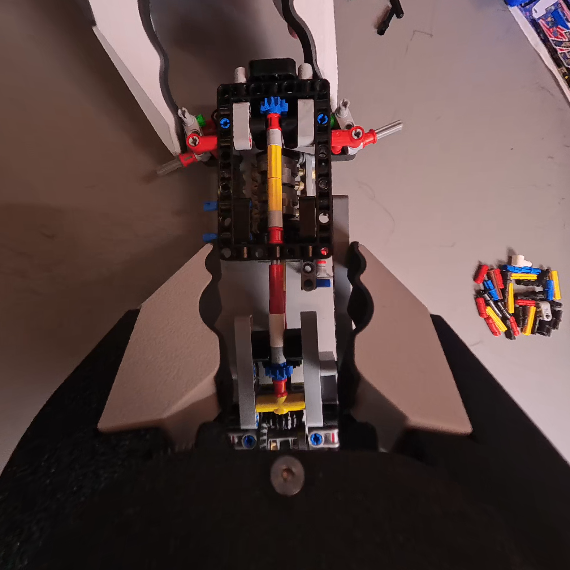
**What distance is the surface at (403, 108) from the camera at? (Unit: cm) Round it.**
Close to 21 cm.

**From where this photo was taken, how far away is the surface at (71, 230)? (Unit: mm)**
Roughly 171 mm from the viewpoint.

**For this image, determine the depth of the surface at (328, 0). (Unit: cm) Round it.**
That's 12 cm.

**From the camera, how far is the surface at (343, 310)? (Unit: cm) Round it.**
14 cm, roughly.

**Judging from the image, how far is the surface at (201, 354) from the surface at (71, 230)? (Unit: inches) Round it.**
Somewhere around 6 in.

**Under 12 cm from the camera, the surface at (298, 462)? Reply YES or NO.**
YES

